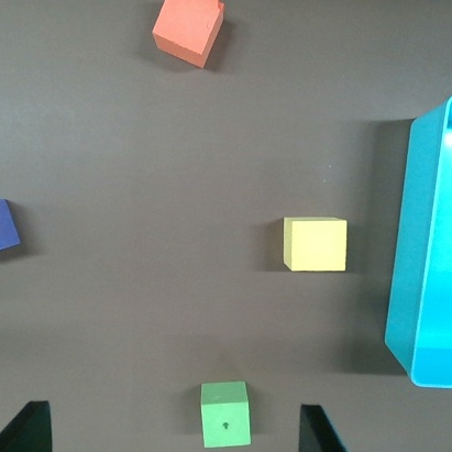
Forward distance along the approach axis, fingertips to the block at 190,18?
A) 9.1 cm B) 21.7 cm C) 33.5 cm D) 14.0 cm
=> C
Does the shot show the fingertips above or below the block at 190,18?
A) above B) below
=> B
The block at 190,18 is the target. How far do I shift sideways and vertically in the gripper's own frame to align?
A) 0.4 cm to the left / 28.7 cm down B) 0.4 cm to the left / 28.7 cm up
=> B
